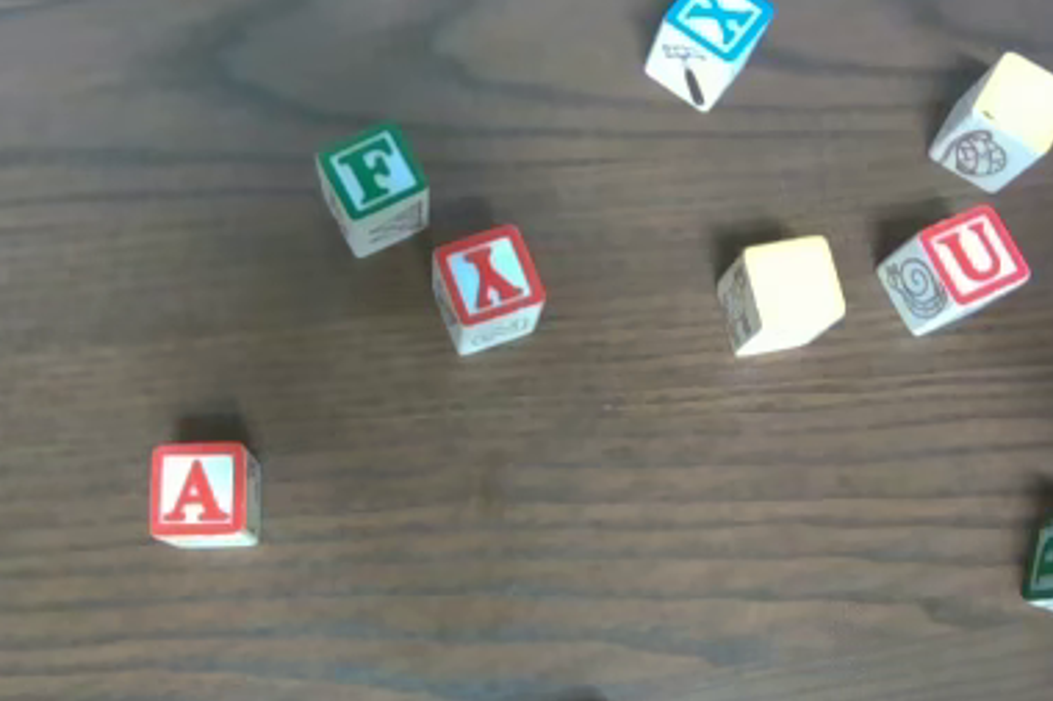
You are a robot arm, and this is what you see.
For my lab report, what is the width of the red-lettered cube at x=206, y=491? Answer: Around 34 mm
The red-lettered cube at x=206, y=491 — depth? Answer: Around 285 mm
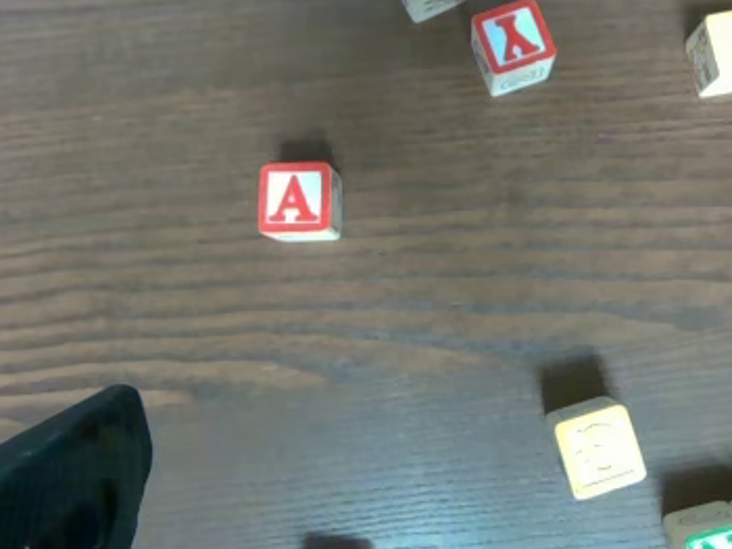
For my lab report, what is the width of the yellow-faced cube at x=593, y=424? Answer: Around 30 mm
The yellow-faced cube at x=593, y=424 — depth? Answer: Around 272 mm
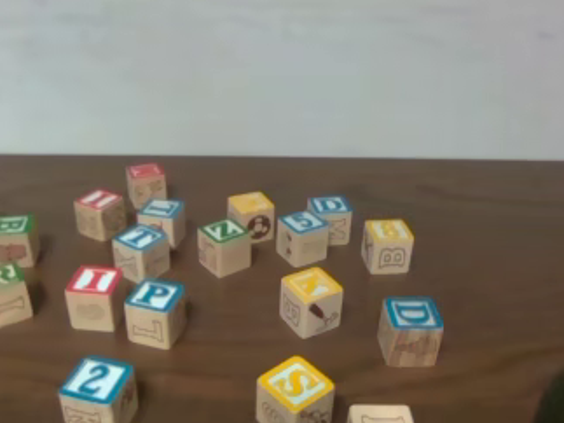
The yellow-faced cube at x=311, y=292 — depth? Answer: Around 352 mm
